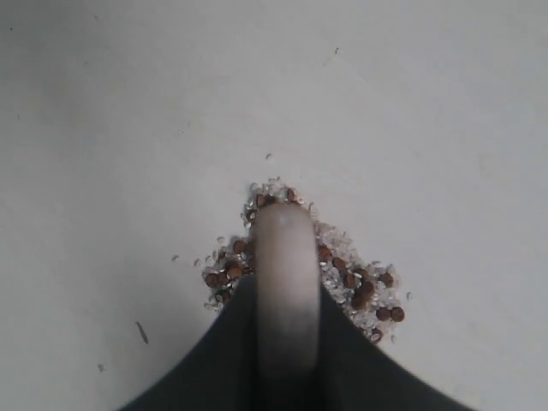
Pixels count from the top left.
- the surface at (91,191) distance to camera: 0.267 metres
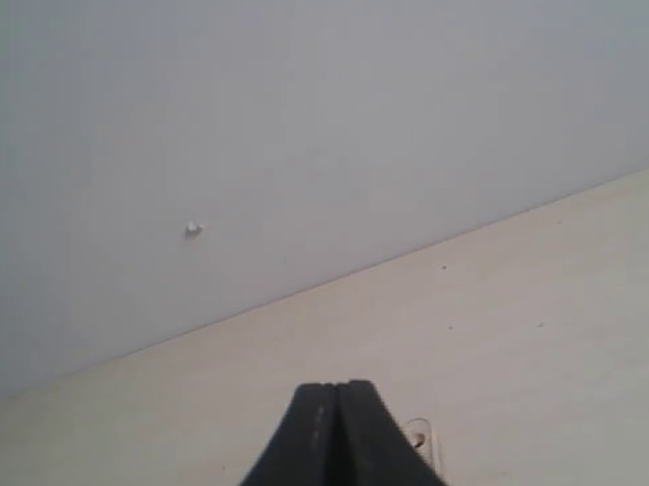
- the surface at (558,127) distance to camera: 0.627 metres
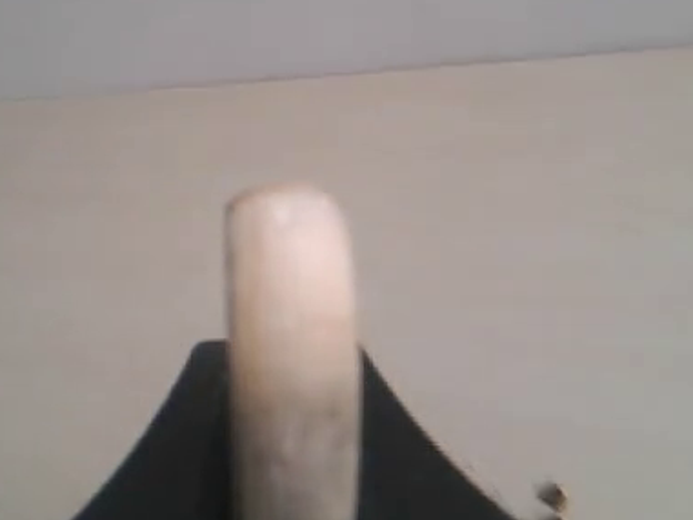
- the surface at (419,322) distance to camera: 0.459 metres
